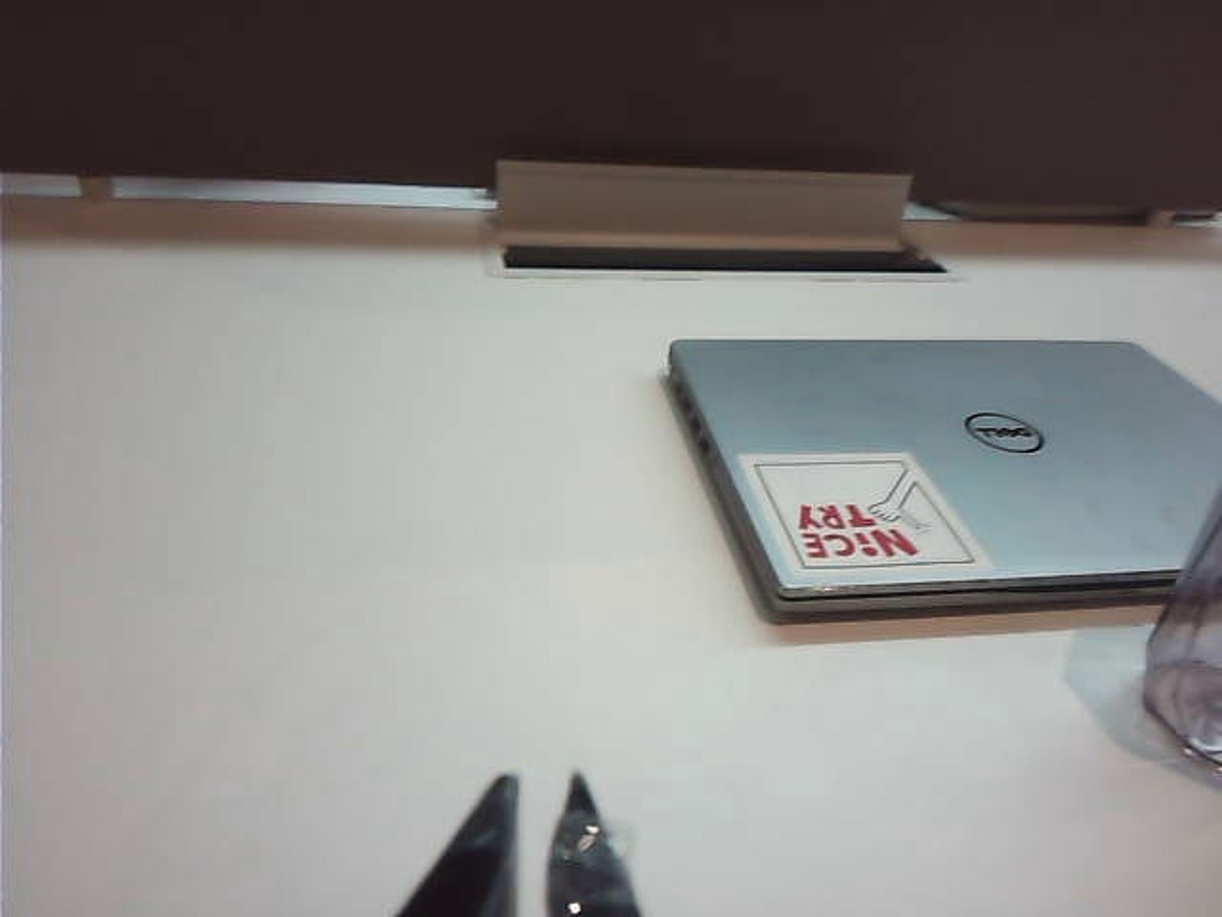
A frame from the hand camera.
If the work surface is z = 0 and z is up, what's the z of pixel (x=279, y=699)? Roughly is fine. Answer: Its height is 0 centimetres.
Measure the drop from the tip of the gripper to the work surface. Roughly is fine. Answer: The tips are 16 centimetres up.
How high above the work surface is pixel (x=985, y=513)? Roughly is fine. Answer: Its height is 2 centimetres.
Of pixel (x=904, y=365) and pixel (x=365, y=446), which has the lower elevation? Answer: It's pixel (x=365, y=446).
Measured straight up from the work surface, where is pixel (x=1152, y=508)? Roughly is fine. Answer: Its height is 2 centimetres.
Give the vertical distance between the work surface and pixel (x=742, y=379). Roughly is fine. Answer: Its height is 2 centimetres.
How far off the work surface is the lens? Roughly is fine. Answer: The camera is at 25 centimetres.
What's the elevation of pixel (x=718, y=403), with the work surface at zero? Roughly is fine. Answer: Its height is 2 centimetres.
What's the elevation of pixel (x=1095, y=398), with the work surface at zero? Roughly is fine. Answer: It's 2 centimetres up.
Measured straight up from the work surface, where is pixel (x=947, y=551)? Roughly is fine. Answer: It's 2 centimetres up.
